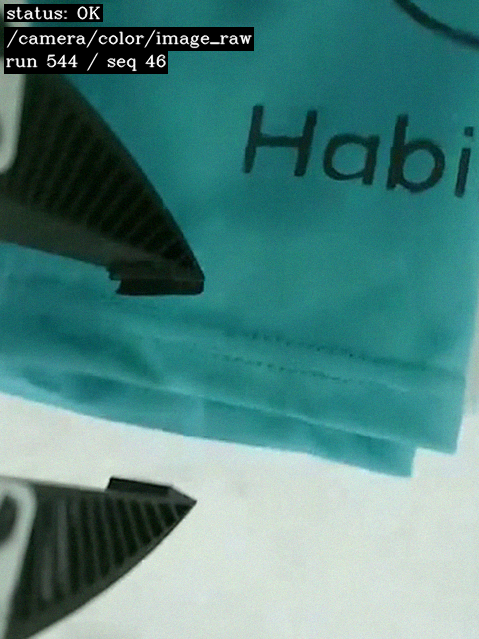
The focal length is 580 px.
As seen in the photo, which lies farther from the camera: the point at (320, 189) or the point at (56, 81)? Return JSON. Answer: {"answer": "point at (320, 189)"}
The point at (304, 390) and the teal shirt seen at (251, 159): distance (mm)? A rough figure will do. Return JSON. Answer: {"answer_mm": 60}
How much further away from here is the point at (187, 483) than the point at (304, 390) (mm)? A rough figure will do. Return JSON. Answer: {"answer_mm": 24}
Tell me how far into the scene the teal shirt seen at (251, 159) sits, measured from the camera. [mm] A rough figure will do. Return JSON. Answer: {"answer_mm": 150}
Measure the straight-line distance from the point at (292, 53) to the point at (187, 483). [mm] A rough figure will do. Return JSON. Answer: {"answer_mm": 119}
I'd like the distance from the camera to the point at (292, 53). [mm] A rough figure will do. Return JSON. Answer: {"answer_mm": 149}
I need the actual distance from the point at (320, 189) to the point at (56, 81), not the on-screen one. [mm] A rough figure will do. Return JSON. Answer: {"answer_mm": 75}
